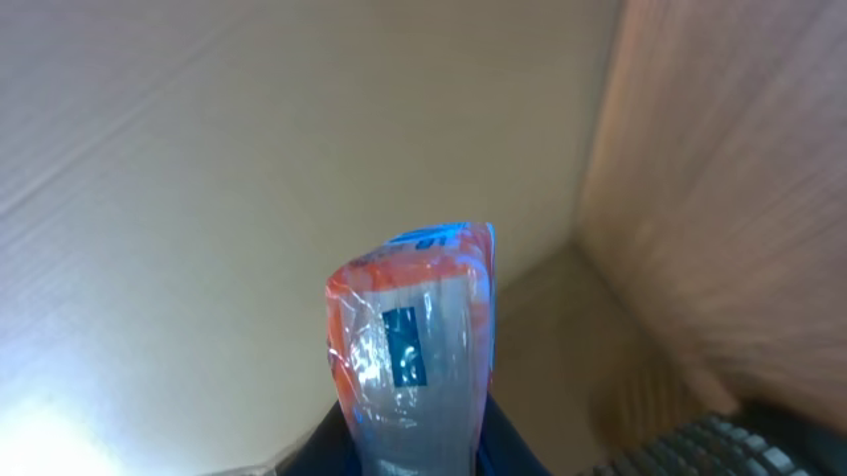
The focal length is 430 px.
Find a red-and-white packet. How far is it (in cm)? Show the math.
Location: (413, 345)
Edges: (330, 348), (492, 348)
Apparent span = 492 - 330 = 162 px
Physical span ≈ 2.7 cm
Distance from the camera = focal length * physical span / apparent span = 430 * 2.7 / 162 = 7.2 cm
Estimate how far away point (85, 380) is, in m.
0.327
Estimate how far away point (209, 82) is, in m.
0.184
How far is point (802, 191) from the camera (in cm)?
23.7
